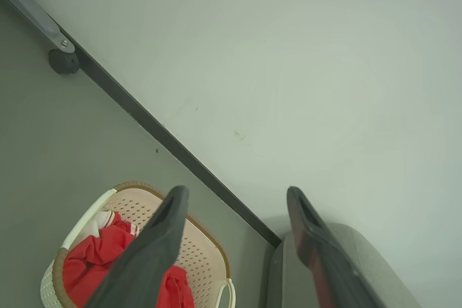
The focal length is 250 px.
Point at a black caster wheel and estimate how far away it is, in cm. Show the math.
Pixel: (63, 61)
Edge pixels: (49, 61), (78, 61)
Size in pixels = 78 - 49 = 29 px
Actual size ≈ 6.2 cm
Distance from the camera = focal length · actual size / size in pixels = 250 · 6.2 / 29 = 53.4 cm
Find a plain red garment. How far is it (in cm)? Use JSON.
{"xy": [90, 258], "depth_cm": 38.7}
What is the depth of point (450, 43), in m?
0.44
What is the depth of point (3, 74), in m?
0.45
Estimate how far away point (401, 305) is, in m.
0.65
